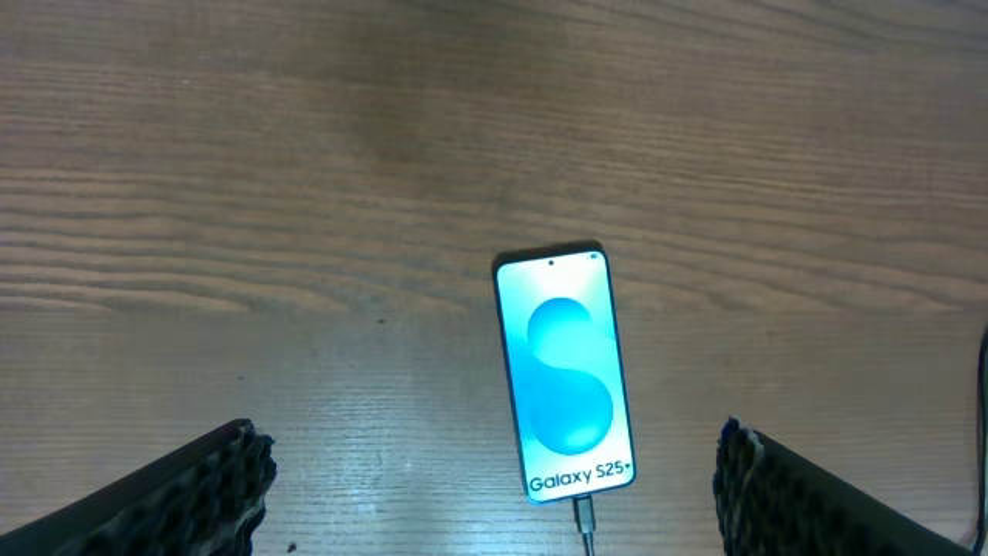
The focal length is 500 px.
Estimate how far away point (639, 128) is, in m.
0.337
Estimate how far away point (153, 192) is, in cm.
29.2
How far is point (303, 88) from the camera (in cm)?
30.4
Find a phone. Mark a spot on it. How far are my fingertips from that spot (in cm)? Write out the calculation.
Where the fingertips would meet: at (492, 456), depth ≈ 9.5 cm
Phone: at (561, 342), depth ≈ 31.9 cm
Forward = object depth − fingertip depth = 31.9 − 9.5 = 22.4 cm
Right of the fingertips ≈ 4.1 cm
Down from the fingertips ≈ 0.7 cm
Total distance = √(forward² + right² + down²) = √(22.4² + 4.1² + 0.7²) = 22.8 cm
